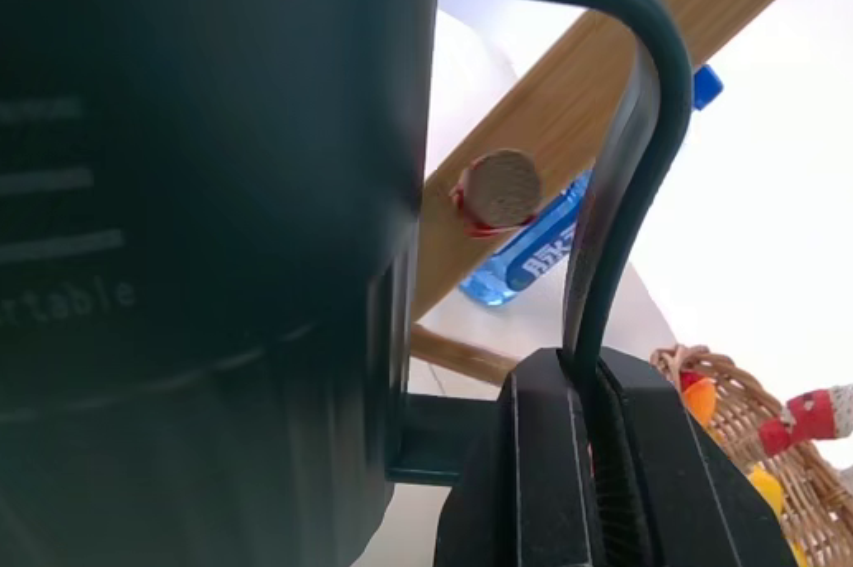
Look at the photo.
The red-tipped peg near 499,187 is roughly 1.9 centimetres across.
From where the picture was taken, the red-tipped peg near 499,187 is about 14.5 centimetres away.
